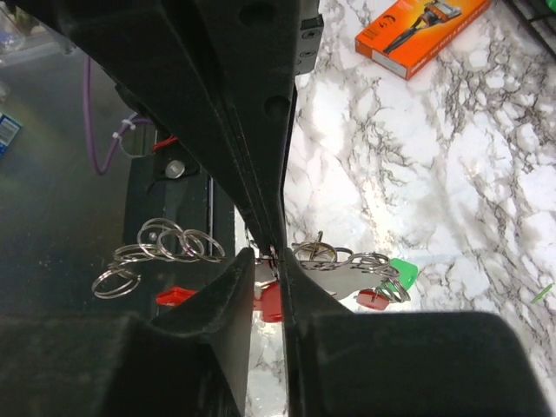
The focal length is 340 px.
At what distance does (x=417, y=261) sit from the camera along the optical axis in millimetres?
374

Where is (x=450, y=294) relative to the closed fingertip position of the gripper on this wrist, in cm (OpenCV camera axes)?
(18.4, 6.8, 20.5)

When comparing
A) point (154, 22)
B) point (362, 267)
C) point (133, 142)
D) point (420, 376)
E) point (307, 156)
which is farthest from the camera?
point (133, 142)

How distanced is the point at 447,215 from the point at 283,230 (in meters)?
0.302

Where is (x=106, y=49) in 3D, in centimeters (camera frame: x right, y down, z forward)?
(-3.7, -3.4, 7.2)

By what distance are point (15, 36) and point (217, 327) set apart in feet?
3.209

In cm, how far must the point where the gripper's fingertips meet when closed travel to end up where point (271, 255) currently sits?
1.0

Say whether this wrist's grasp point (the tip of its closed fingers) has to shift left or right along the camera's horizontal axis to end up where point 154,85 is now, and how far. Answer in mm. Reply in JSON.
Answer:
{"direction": "left", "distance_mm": 25}

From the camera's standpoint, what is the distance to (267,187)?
12.7 cm

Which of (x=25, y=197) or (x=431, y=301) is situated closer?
(x=431, y=301)

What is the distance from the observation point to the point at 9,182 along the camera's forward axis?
0.568 m

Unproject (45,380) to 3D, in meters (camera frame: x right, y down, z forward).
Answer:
(-0.021, 0.015, 0.030)

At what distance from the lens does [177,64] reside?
0.262ft

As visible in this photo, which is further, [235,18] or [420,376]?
[235,18]

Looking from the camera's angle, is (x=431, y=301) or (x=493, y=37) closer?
(x=431, y=301)

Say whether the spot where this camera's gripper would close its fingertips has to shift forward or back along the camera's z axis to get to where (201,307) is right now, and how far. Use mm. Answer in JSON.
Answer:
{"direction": "back", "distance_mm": 66}

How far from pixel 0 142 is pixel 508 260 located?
2.572 feet

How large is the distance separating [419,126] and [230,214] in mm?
271

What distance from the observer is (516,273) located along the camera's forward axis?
34.8 centimetres

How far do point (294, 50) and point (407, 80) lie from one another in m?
0.449

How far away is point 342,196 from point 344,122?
114 millimetres

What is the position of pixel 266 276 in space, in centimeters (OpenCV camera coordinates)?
(-0.7, 3.2, 16.5)

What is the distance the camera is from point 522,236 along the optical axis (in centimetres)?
36.0

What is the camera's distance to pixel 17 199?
546 millimetres

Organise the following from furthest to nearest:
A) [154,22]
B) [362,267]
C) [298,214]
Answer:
[298,214] > [362,267] > [154,22]

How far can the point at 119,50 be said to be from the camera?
2.86 inches

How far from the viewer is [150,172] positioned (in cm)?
50.5
